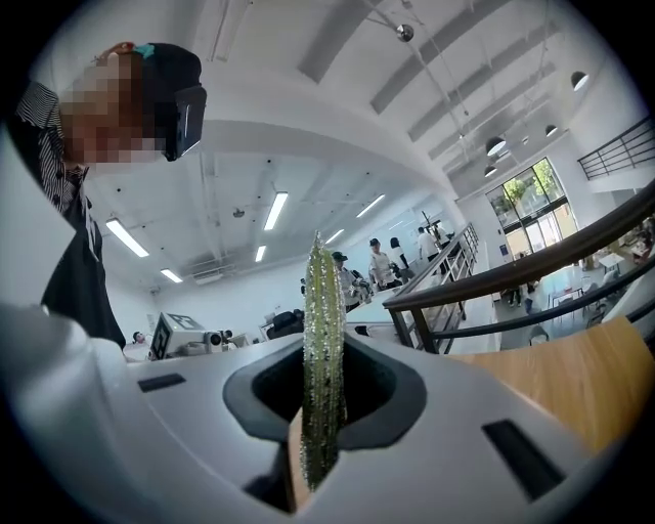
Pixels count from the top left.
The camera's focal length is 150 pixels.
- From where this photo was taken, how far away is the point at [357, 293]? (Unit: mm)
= 2332
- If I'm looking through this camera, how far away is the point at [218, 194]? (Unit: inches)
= 95.8
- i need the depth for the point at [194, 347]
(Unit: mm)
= 159
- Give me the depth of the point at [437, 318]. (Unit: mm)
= 1083
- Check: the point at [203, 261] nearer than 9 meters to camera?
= yes
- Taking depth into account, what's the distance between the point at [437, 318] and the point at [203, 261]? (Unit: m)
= 5.835
